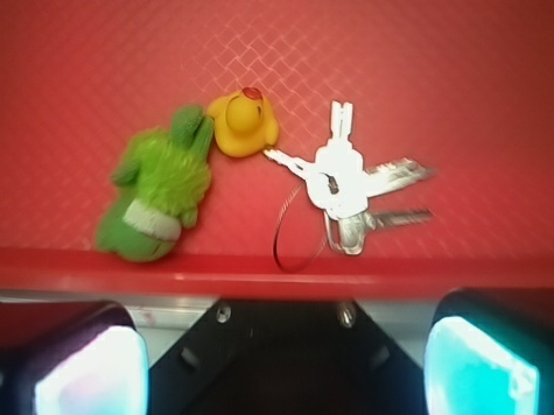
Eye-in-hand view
Let me know the depth of point (28, 128).
(1) 13.6 centimetres
(2) 29.2 centimetres
(3) 42.8 centimetres
(4) 19.9 centimetres
=> (4) 19.9 centimetres
Given 10 centimetres, is point (34, 283) nearer the camera than that?
(1) Yes
(2) No
=> (2) No
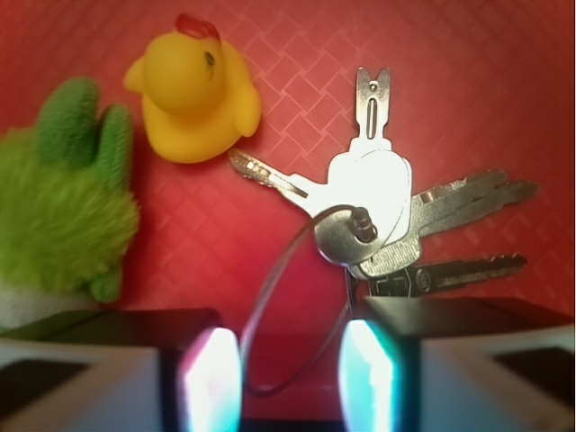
Let me know the depth of point (424, 67).
(1) 4.2 centimetres
(2) 8.3 centimetres
=> (2) 8.3 centimetres
Given 20 centimetres, is point (232, 58) nearer the camera than that?
(1) Yes
(2) No
=> (1) Yes
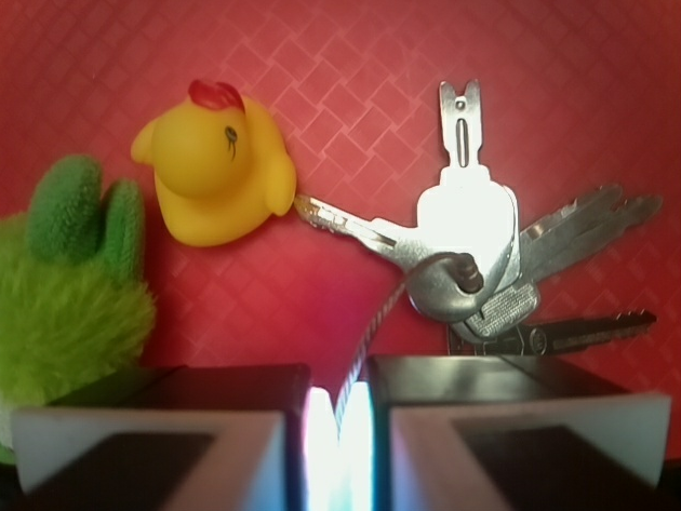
Let me know the depth of point (430, 190).
(1) 16.5 centimetres
(2) 31.7 centimetres
(3) 8.5 centimetres
=> (3) 8.5 centimetres
Given 3 centimetres, is point (235, 148) nearer the camera than that?
(1) No
(2) Yes
=> (1) No
